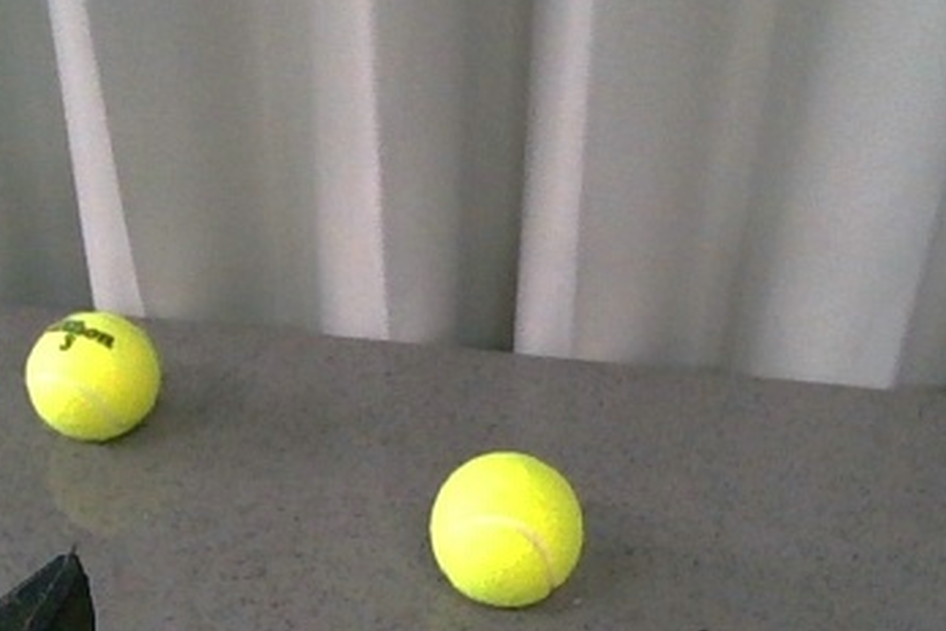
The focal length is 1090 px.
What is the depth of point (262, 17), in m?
0.615
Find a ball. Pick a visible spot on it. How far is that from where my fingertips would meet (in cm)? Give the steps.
Where the fingertips would meet: pixel (523, 593), depth ~ 10.0 cm
Ball: pixel (506, 515), depth ~ 45.4 cm
Forward = object depth - fingertip depth = 45.4 - 10.0 = 35.4 cm
Right of the fingertips ~ 2.1 cm
Down from the fingertips ~ 4.7 cm
Straight-line distance = sqrt(forward**2 + right**2 + down**2) = sqrt(35.4**2 + 2.1**2 + 4.7**2) = 35.8 cm
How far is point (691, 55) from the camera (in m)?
0.580
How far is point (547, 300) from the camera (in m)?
0.662
